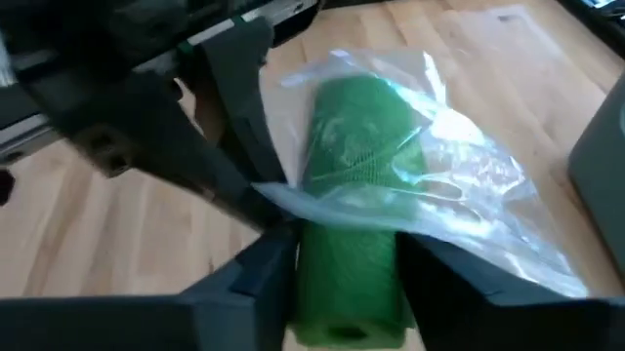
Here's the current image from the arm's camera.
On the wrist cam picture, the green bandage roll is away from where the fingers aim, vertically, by 3 mm down.
